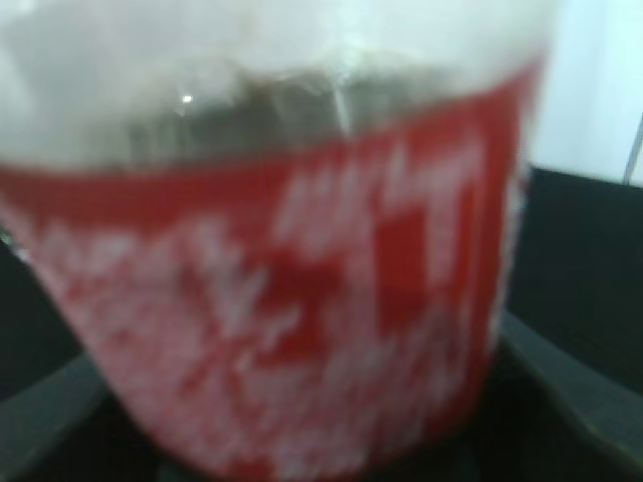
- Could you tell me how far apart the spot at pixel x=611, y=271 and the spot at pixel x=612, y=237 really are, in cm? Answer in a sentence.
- The straight-line distance between the spot at pixel x=611, y=271 and the spot at pixel x=612, y=237 is 2.6 centimeters.
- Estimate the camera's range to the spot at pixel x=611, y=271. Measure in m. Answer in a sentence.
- In this image, the depth of the spot at pixel x=611, y=271 is roughly 0.250 meters.
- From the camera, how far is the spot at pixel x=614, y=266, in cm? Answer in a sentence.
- The camera is separated from the spot at pixel x=614, y=266 by 25.2 centimeters.
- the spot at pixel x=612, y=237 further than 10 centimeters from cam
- yes
